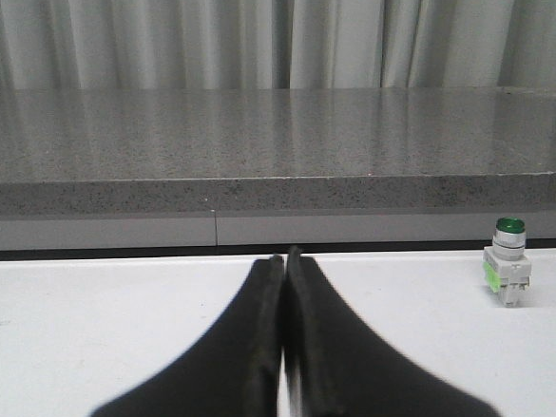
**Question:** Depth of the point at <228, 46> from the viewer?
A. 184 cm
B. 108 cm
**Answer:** B

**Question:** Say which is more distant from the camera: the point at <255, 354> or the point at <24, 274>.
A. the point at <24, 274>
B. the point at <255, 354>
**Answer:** A

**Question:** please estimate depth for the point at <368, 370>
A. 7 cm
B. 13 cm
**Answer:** A

